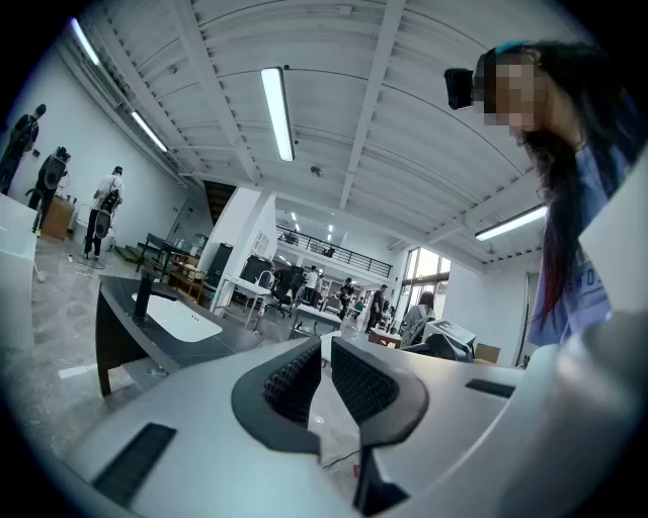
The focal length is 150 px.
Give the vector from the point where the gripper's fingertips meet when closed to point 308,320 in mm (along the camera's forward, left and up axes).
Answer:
(2317, 308, -925)

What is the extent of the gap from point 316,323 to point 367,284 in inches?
122.63

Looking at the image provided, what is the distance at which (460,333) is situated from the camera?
0.550ft

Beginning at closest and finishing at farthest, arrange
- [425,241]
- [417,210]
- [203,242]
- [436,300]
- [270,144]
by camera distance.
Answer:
[270,144]
[417,210]
[425,241]
[203,242]
[436,300]

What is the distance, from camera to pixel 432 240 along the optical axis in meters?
2.638

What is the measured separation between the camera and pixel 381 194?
2.395m

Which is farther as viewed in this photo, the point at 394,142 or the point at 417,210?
the point at 417,210

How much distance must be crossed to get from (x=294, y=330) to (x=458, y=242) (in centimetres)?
368.7

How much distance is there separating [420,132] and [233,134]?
8.555 ft

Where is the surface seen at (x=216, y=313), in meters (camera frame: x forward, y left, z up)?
(2.242, 1.905, -0.902)

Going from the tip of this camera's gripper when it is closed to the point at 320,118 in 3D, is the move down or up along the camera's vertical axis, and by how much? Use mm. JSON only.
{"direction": "up", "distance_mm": 1751}

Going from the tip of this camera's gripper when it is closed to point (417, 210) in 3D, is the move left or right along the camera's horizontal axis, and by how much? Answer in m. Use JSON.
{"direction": "right", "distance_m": 1.588}

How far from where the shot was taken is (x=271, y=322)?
2594mm

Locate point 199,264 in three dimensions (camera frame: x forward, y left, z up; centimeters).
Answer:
(269.4, 266.3, -7.3)

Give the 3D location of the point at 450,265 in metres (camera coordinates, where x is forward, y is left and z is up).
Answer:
(4.319, -4.129, -0.149)

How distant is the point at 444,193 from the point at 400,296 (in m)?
4.168

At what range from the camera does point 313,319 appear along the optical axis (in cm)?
224.6

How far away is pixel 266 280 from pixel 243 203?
2.031 m

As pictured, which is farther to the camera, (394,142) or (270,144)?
(270,144)

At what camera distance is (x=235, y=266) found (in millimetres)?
2540

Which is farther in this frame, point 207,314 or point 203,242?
point 203,242

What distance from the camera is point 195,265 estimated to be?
271.7 cm

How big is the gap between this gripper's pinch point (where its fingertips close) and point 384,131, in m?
2.057

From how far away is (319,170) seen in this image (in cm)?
187.3

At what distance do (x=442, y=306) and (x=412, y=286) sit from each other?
1.228 m

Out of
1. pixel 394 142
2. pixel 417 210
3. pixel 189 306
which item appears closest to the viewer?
pixel 189 306

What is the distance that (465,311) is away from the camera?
312.7 centimetres
